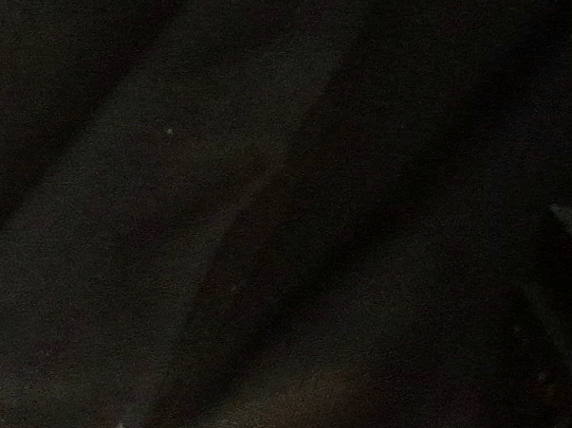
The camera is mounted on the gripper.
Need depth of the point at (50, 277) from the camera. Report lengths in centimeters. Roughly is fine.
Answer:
18 centimeters
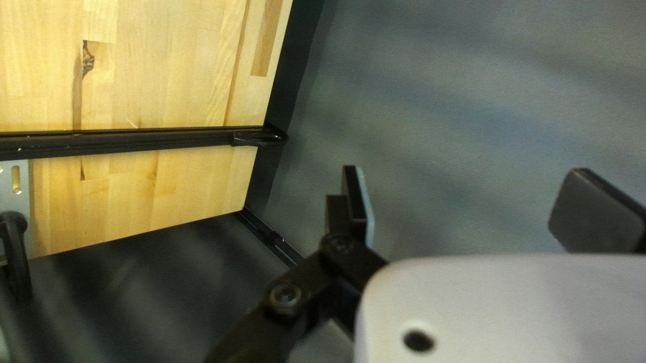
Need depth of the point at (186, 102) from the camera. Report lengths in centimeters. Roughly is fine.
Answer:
43 centimeters
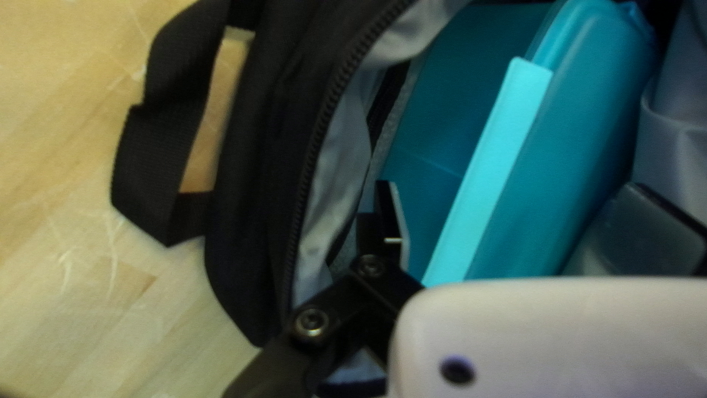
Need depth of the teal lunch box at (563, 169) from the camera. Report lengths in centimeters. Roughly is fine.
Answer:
18 centimeters
